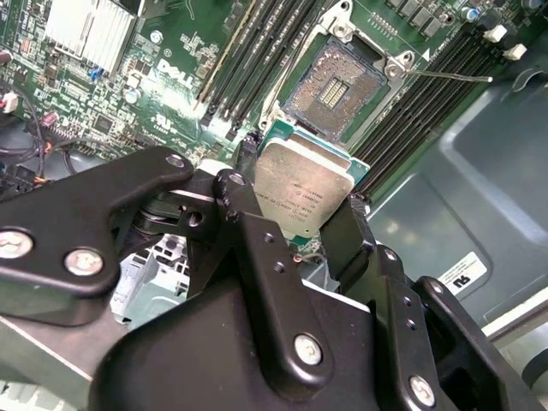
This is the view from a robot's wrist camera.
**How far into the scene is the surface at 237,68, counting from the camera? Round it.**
23 centimeters

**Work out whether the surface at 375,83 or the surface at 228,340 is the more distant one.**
The surface at 375,83

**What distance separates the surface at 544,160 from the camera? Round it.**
19 centimeters

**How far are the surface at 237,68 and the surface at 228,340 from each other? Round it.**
21 centimeters

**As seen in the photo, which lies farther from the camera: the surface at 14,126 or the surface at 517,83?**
The surface at 14,126

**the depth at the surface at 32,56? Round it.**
23 centimeters

